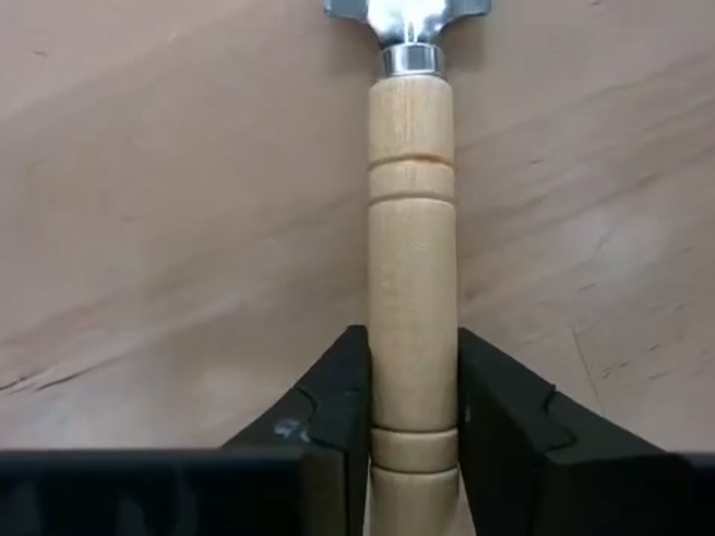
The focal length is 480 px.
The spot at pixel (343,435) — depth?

6.0 cm

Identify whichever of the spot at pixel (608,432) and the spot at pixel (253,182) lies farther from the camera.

the spot at pixel (253,182)

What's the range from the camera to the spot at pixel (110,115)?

11.3 cm

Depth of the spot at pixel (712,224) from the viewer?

11.0 cm

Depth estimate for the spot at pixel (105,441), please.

12.0 cm

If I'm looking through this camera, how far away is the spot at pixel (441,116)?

9.3 cm

